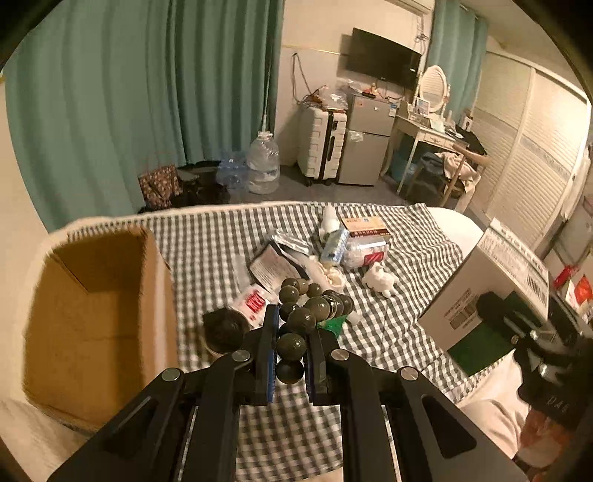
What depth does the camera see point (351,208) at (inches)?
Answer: Depth: 22.6 in.
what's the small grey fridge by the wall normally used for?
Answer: keeping food and drinks cold
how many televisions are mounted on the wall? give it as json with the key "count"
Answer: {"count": 1}
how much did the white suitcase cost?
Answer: can't tell from the photo
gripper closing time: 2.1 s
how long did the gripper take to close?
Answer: 2.1 s
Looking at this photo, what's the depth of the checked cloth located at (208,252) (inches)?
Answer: Maybe 17.7 in.
